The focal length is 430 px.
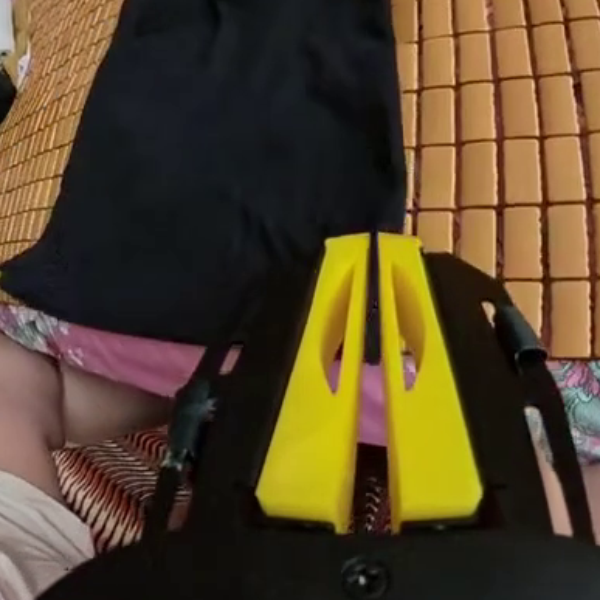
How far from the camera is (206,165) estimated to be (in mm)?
322

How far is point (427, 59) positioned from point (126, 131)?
28.2 cm

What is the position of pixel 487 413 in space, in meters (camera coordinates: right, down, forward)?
(0.031, 0.020, 0.069)

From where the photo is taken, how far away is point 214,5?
34.6cm

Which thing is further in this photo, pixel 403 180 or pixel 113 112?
pixel 113 112

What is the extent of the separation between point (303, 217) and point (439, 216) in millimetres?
88

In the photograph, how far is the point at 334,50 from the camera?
0.902 ft

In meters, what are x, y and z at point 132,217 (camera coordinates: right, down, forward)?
(-0.146, -0.067, 0.359)

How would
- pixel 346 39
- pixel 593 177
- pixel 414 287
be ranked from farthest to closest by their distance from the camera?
pixel 346 39, pixel 593 177, pixel 414 287

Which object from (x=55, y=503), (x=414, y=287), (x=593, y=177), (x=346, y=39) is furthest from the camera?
(x=55, y=503)

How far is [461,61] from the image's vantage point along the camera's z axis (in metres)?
0.228

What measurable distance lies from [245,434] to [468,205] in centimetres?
19.4

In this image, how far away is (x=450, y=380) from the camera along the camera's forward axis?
0.247ft

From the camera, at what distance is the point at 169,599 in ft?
0.160

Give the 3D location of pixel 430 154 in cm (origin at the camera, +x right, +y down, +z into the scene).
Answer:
(7.5, -8.4, 23.5)

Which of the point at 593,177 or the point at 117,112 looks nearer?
the point at 593,177

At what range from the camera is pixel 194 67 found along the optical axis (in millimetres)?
348

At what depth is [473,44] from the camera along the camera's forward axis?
0.735 feet

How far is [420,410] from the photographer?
72 mm

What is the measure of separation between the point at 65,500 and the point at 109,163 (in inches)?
13.59

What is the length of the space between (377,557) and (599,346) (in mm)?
188

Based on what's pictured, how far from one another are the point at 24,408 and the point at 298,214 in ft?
1.487

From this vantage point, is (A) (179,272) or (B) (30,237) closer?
(A) (179,272)
